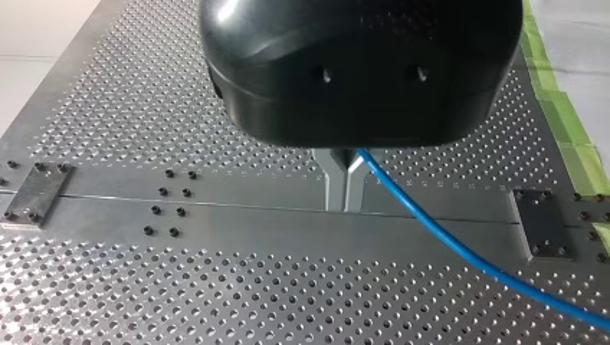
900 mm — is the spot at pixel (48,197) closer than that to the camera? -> yes
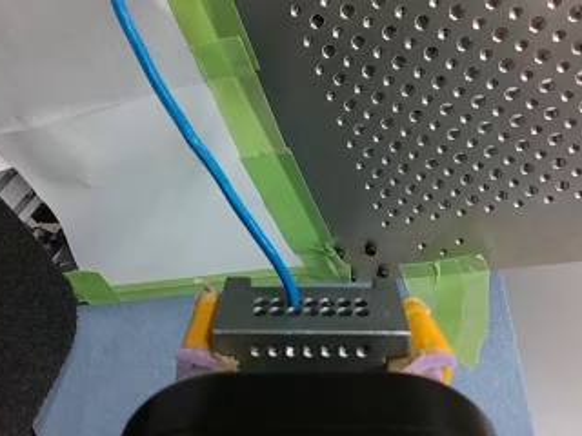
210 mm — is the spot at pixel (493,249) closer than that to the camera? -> no
